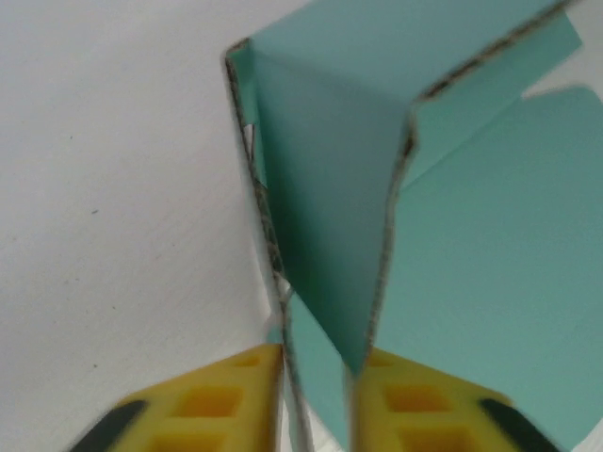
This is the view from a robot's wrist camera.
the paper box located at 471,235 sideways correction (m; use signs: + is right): +0.07
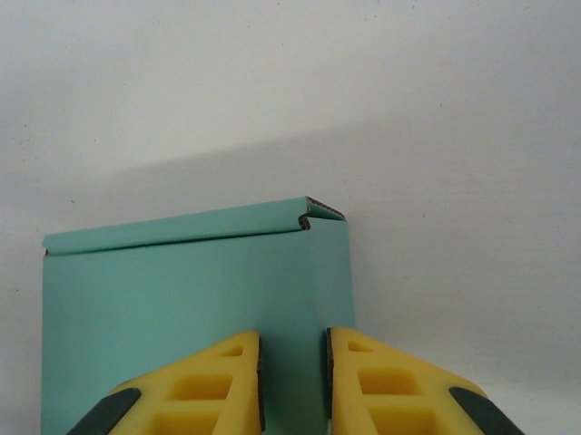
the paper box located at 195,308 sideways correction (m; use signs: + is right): -0.03
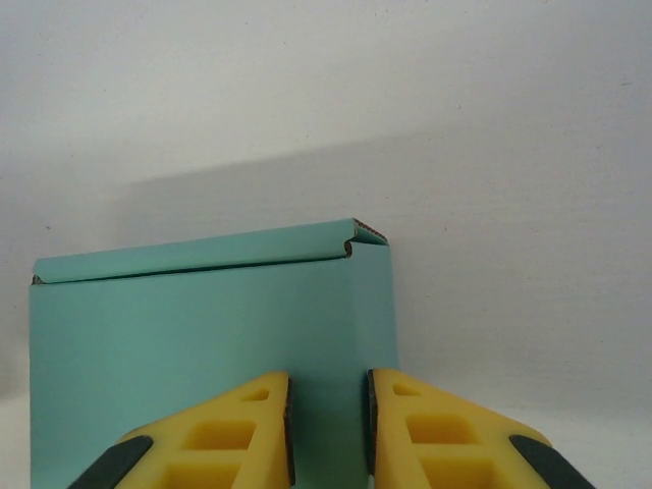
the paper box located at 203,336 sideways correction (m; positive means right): -0.03
